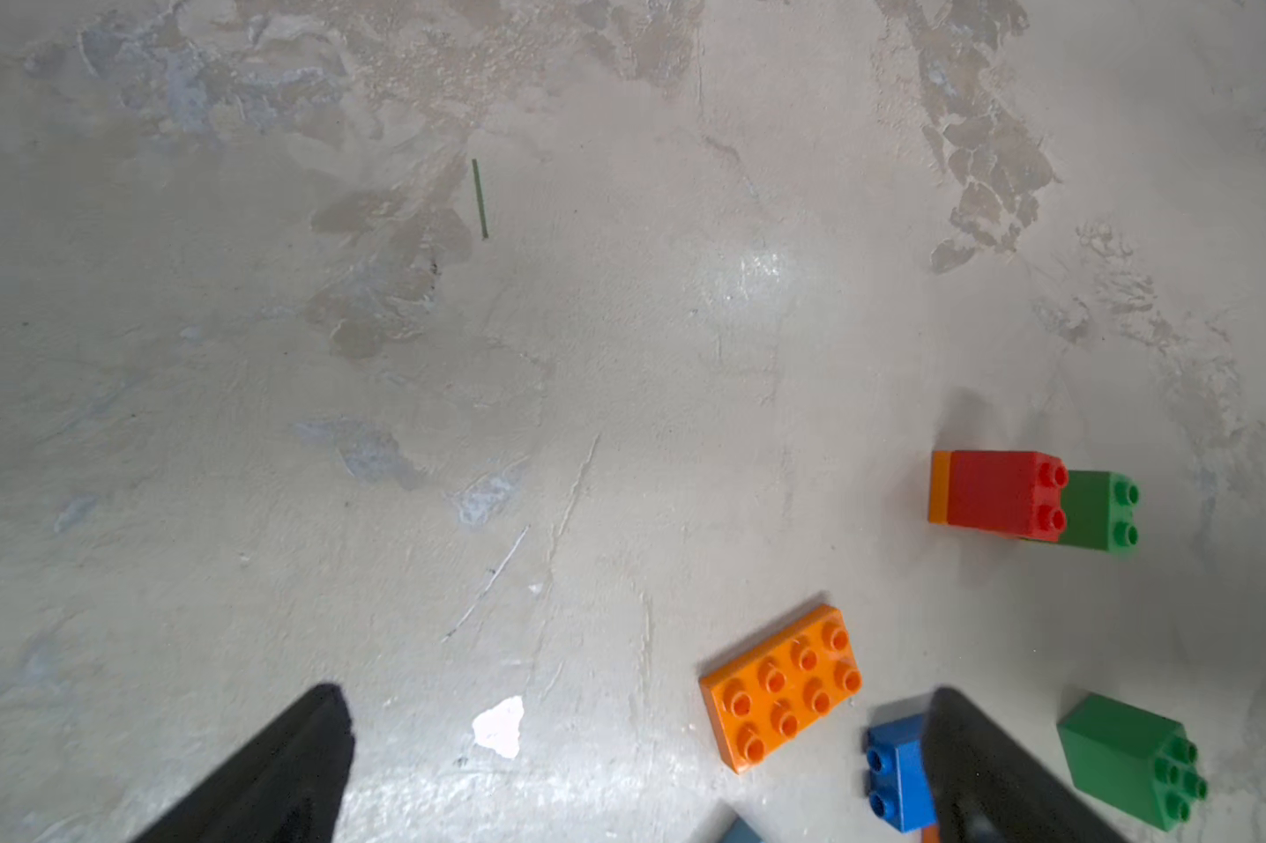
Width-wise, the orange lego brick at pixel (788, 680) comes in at 3.4 centimeters.
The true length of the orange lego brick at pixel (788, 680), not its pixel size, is 6.2 centimeters.
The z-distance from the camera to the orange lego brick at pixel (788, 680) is 21.9 centimeters.
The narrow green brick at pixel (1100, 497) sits 24.4 centimeters from the camera.
